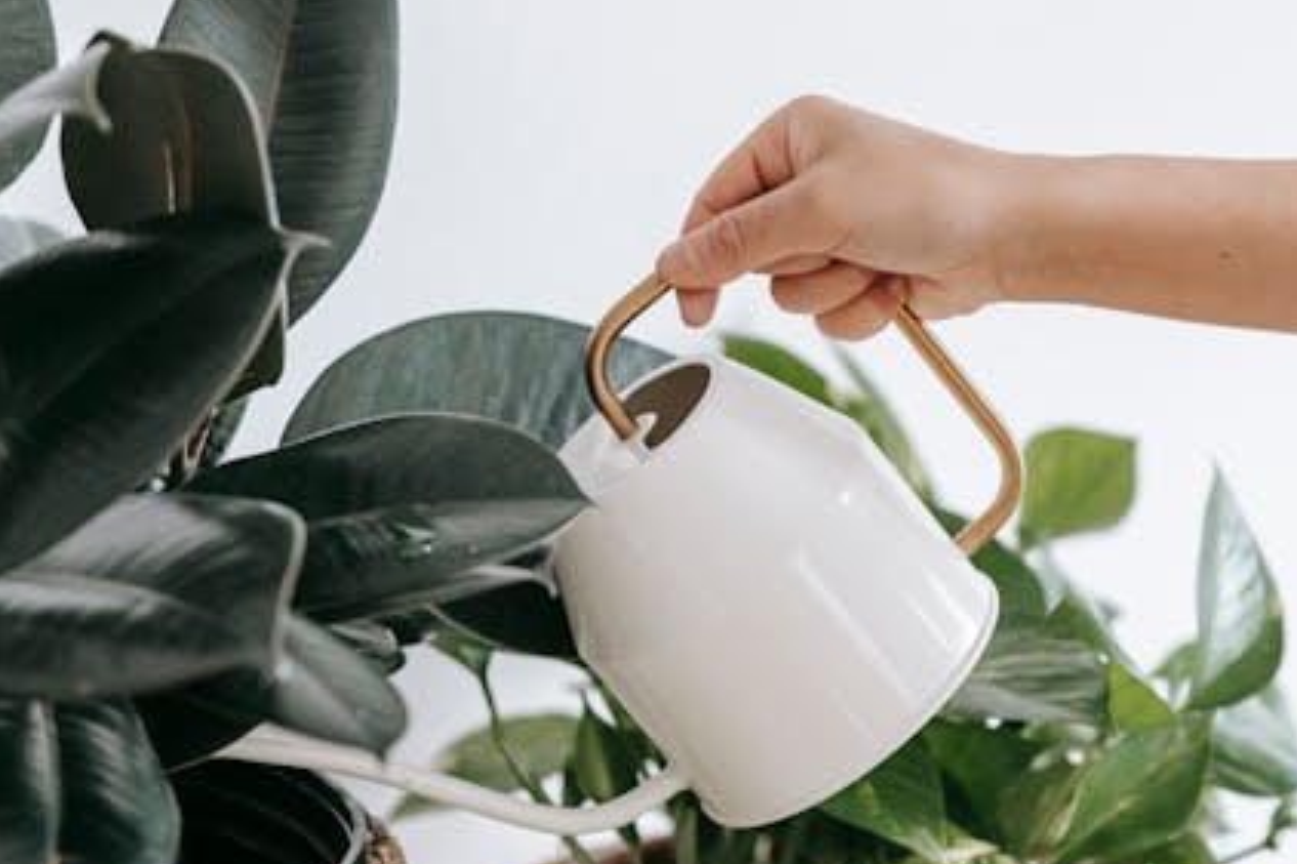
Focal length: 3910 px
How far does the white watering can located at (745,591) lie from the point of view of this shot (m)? 1.171m
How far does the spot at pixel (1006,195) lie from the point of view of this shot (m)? 1.306m
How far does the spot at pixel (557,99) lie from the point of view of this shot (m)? 1.547m
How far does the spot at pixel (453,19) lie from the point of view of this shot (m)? 1.511m
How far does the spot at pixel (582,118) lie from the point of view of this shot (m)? 1.556m
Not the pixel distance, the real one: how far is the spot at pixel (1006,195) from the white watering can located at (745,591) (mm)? 211mm
